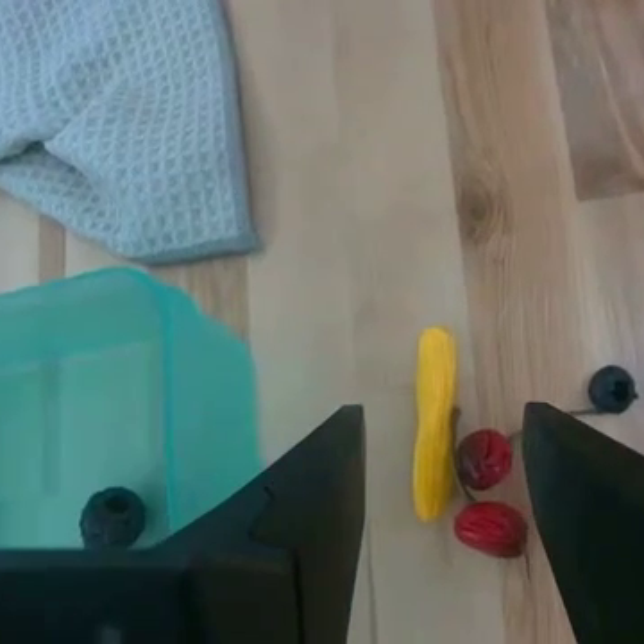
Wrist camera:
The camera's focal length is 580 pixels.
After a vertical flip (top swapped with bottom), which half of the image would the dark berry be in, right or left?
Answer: Right.
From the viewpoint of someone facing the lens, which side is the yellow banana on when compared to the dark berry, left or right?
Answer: Right.
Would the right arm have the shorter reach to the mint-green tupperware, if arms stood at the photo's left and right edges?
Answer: No.
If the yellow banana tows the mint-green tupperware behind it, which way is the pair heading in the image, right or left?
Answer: Right.
